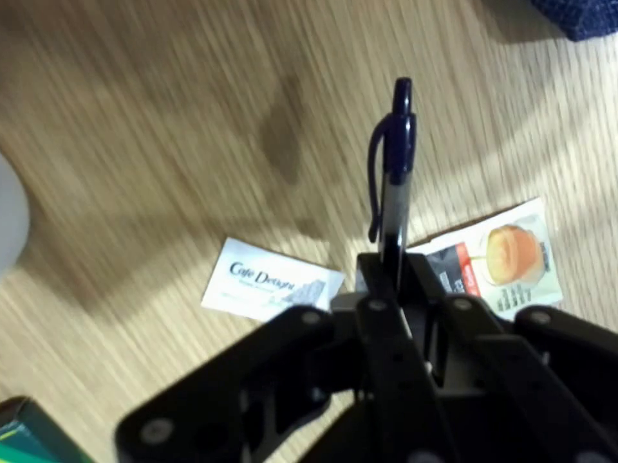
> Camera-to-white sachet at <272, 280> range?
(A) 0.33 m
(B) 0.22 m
B
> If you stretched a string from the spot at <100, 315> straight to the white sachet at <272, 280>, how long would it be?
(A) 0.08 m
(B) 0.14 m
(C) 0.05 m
A
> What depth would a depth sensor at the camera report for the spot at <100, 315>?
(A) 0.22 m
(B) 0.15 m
A
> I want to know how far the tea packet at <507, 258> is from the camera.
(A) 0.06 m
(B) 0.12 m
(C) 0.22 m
C
